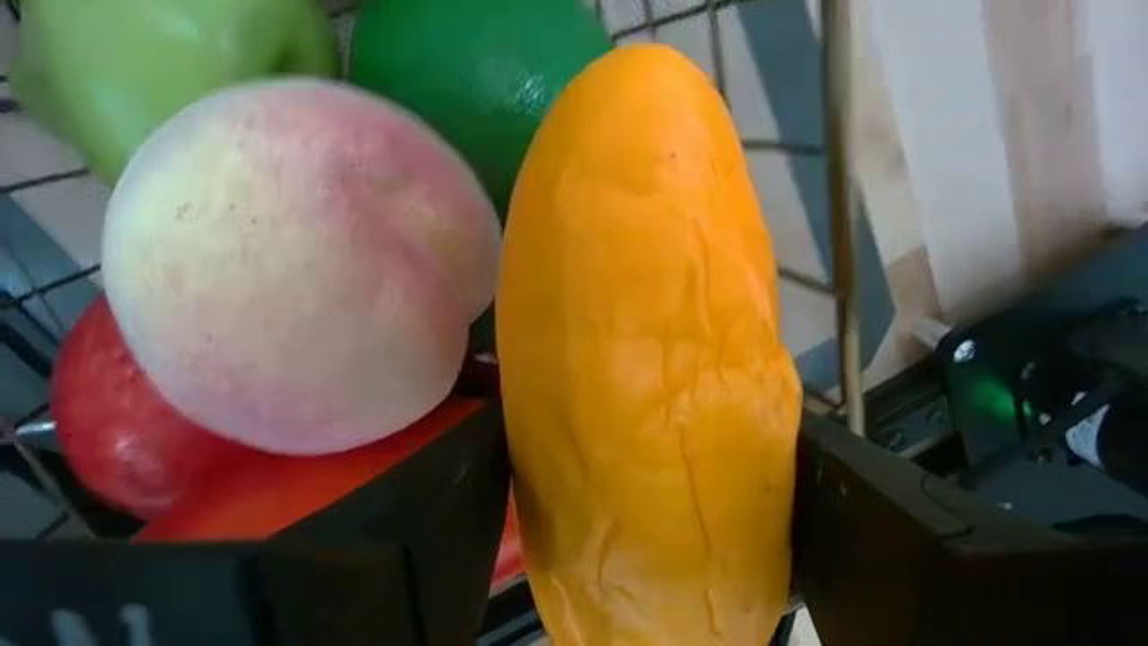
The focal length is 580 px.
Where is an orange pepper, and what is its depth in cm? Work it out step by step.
Position in the image: (646, 359)
Edges: (497, 345), (782, 345)
Size in the image = 782 - 497 = 285 px
True size ≈ 4.2 cm
Depth = focal length * true size / size in the image = 580 * 4.2 / 285 = 8.5 cm
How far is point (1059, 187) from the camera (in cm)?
26.7
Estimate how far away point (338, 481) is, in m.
0.13
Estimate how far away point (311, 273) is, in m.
0.10
